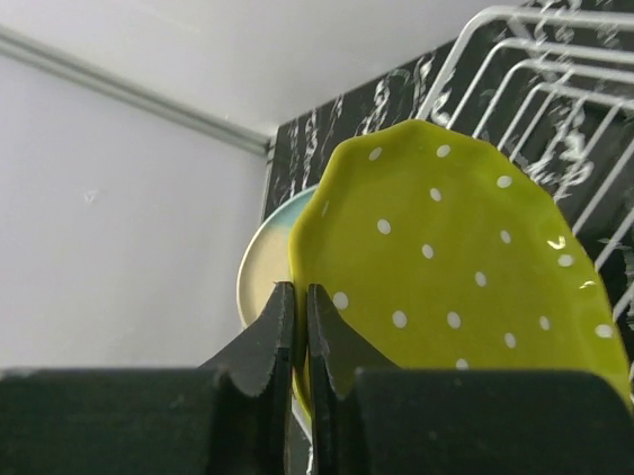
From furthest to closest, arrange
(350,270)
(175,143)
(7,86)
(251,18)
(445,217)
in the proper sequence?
(175,143), (7,86), (251,18), (445,217), (350,270)

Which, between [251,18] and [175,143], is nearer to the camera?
[251,18]

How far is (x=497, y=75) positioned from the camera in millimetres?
478

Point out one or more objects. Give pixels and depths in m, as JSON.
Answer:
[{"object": "round yellow-green dotted plate", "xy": [448, 266], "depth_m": 0.195}]

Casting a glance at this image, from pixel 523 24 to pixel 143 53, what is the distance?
0.51 metres

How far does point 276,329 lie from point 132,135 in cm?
74.4

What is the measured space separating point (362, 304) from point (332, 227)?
0.105ft

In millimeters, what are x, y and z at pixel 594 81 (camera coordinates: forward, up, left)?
(395, 139, -247)

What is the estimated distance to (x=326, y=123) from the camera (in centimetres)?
72.0

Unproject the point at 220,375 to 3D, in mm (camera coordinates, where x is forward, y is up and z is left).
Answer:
(34, -11, 8)

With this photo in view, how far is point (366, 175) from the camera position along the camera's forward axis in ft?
0.63

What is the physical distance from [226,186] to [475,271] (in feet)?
2.33

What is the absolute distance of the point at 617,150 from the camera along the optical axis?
1.204ft

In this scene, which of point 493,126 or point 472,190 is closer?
point 472,190

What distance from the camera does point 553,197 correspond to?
1.308ft

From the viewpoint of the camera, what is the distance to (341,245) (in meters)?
0.17

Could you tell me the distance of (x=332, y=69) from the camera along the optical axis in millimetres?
638

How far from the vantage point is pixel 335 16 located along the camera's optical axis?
1.732 feet
